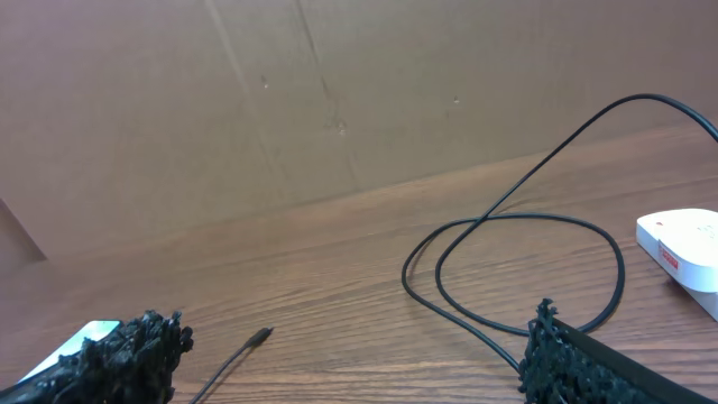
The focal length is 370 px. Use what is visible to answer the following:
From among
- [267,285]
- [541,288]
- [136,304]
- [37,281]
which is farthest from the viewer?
[37,281]

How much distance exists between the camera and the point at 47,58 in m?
0.66

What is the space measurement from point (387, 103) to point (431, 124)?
78 mm

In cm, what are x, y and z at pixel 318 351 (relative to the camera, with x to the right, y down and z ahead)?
(-3.6, 14.6, 35.0)

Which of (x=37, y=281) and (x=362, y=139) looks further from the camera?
(x=37, y=281)

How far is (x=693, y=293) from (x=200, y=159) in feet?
2.34

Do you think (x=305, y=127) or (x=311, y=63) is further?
(x=305, y=127)

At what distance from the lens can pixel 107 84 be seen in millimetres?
661

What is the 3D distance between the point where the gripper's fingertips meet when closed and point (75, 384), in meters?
0.06

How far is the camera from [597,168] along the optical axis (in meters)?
0.48

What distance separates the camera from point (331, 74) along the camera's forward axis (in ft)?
1.92

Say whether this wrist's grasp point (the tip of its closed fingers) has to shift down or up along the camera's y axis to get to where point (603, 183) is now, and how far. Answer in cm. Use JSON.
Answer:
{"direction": "up", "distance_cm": 5.6}

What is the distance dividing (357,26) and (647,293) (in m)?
0.48

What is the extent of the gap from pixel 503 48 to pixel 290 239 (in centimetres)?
42.9

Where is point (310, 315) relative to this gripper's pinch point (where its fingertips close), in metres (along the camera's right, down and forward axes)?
(-0.050, 0.092, 0.306)

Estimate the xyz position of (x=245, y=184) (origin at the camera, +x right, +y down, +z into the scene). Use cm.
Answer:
(-21.4, -3.1, 70.3)

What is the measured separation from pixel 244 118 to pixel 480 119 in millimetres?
402

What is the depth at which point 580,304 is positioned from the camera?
304 millimetres

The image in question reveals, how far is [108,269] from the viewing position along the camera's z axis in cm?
71.5

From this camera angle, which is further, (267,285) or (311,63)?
(311,63)

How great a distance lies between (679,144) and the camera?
0.47 meters

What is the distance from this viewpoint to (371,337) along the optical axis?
345 millimetres

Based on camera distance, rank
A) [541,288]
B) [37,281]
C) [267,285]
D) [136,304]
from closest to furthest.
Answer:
[541,288] < [267,285] < [136,304] < [37,281]

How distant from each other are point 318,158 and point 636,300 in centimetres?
49.3

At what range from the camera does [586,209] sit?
41.4cm

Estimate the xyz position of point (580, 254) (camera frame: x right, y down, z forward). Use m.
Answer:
(0.221, 0.053, 0.355)

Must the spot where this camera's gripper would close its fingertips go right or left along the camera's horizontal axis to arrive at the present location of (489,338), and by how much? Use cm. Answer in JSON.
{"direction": "right", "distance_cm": 11.2}
